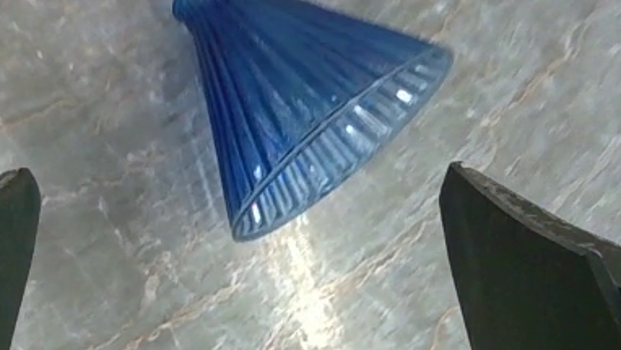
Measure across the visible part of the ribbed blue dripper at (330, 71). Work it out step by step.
True size ≈ 7.8 cm
Edge pixels: (205, 106), (437, 43)
Size in the image = √((437 - 205)² + (106 - 43)²) = 240 px
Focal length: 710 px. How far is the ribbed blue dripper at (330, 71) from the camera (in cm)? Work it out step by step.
Depth = focal length · true size / size in the image = 710 · 7.8 / 240 = 23.1 cm
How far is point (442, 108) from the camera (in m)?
0.296
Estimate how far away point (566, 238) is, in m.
0.101
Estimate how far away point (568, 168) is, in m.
0.308
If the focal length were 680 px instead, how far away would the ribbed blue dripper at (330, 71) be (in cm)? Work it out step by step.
Depth = focal length · true size / size in the image = 680 · 7.8 / 240 = 22.1 cm
